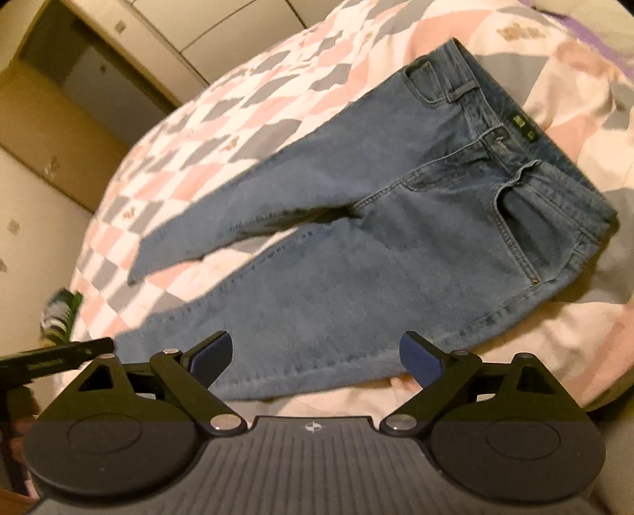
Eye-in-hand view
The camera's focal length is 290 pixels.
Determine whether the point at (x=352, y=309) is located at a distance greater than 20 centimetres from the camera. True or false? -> True.
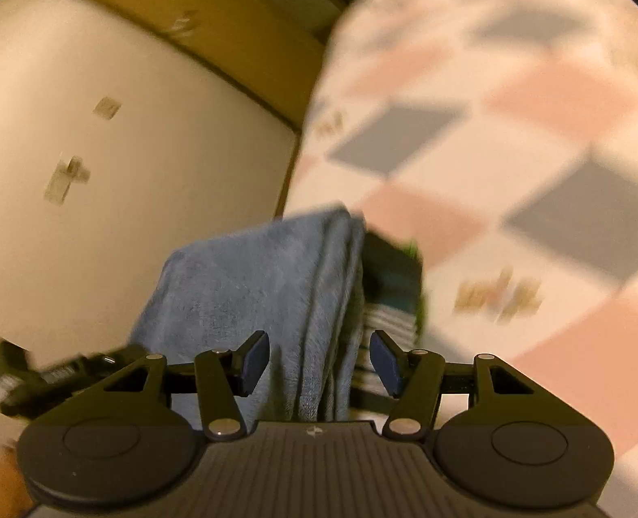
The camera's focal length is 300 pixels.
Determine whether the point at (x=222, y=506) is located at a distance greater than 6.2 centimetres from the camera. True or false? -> False.
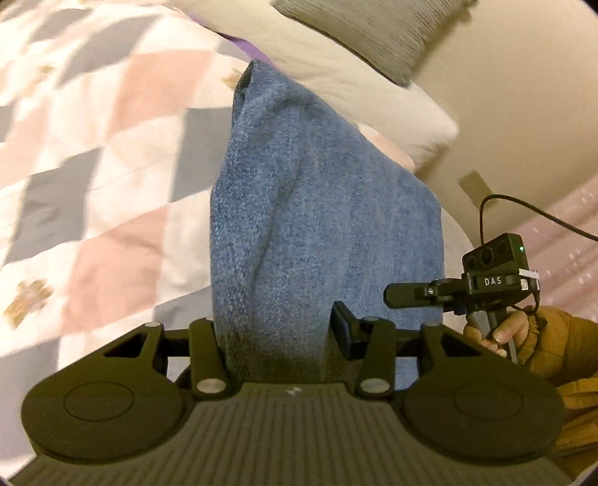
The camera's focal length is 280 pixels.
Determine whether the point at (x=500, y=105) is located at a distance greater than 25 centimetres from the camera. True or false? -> True.
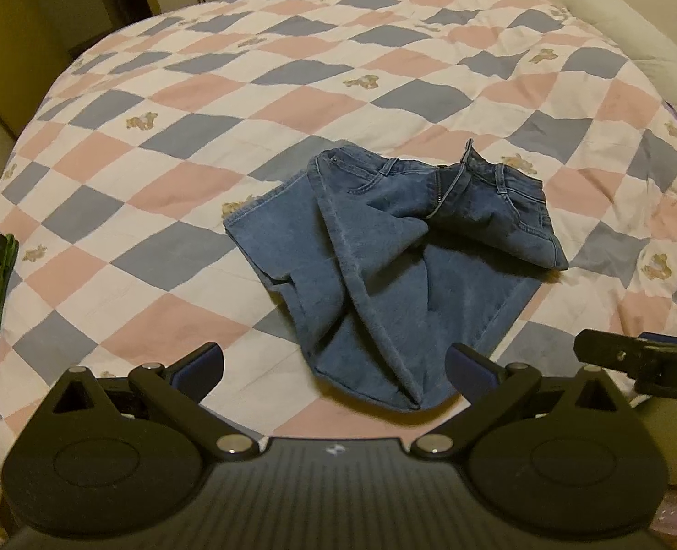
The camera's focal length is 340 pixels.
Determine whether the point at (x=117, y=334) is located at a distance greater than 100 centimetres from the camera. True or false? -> False.
